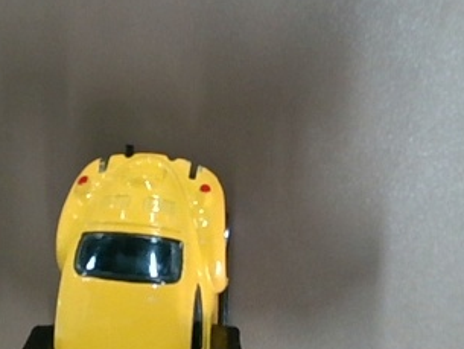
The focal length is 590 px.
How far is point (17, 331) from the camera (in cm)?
18.2
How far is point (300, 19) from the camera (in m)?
0.153
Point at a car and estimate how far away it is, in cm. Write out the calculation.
Location: (143, 215)
Opposite edges: (56, 321), (212, 325)
Span in the image = √((212 − 56)² + (325 − 321)²) = 156 px
Real span ≈ 3.8 cm
Distance = focal length × real span ÷ span in the image = 590 × 3.8 ÷ 156 = 14.4 cm
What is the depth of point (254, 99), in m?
0.158
